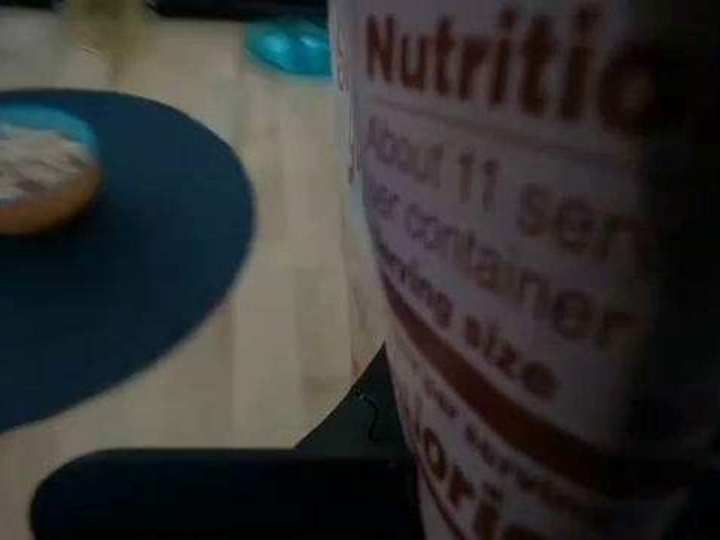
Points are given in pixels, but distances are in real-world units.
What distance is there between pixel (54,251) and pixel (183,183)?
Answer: 123 millimeters
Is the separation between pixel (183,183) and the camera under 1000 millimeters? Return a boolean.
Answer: True
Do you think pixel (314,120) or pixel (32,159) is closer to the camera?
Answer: Pixel (32,159)
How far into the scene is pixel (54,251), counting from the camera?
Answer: 385 millimeters
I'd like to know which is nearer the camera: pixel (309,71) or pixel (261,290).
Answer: Pixel (261,290)
